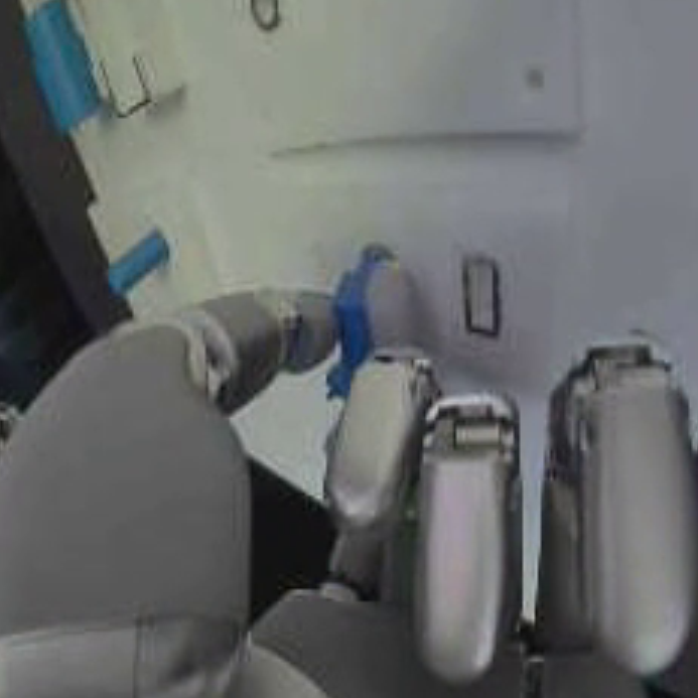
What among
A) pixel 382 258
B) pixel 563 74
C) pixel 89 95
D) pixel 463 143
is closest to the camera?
pixel 563 74

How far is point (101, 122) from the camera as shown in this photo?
212 mm

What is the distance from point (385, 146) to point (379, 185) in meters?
0.011

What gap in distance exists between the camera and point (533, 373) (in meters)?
0.134

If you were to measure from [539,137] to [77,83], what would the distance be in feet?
0.729

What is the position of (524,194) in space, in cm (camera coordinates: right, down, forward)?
(4.8, -3.4, 10.6)

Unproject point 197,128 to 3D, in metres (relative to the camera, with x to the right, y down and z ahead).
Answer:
(-0.066, -0.079, 0.165)

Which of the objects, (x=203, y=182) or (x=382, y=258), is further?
(x=203, y=182)

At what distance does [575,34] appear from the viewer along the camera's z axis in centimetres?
7.7

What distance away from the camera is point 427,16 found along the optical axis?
92 mm

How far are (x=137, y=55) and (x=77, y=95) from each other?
0.070 metres

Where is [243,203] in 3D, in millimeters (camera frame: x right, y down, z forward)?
(-46, -52, 174)

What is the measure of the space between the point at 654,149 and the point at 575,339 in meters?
0.052

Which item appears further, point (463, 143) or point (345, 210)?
point (345, 210)

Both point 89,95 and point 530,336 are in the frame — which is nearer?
point 530,336

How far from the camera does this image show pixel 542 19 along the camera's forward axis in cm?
7.9

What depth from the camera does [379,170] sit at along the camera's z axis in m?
0.128

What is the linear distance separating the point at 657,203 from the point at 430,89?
0.211 ft

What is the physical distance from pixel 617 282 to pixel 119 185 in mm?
269

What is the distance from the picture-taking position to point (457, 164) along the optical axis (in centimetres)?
11.2

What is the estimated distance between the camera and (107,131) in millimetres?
213

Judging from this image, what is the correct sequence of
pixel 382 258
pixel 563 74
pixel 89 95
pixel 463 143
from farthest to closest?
pixel 89 95 > pixel 382 258 > pixel 463 143 > pixel 563 74

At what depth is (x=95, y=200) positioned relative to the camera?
268mm
